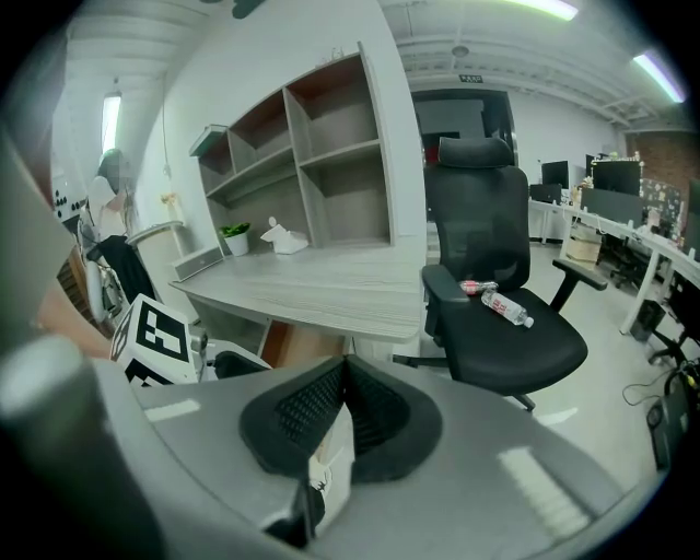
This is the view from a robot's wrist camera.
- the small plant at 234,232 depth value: 64.6 centimeters
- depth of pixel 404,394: 6.0 centimeters
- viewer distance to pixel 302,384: 6.8 centimeters
